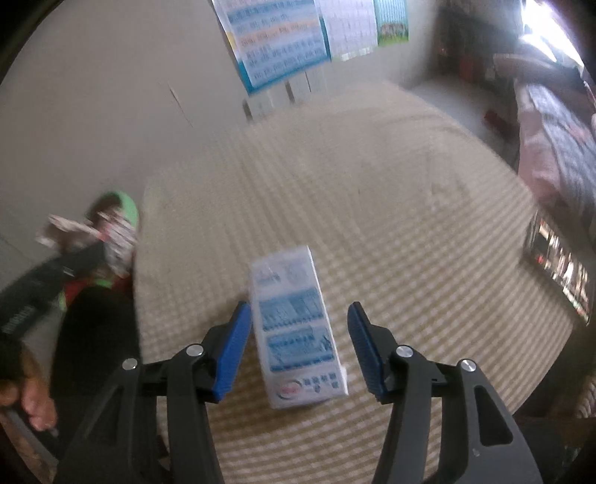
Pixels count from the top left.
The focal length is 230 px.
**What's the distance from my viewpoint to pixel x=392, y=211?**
22 cm

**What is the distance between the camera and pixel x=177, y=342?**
20 cm

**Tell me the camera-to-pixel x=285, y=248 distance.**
22 cm

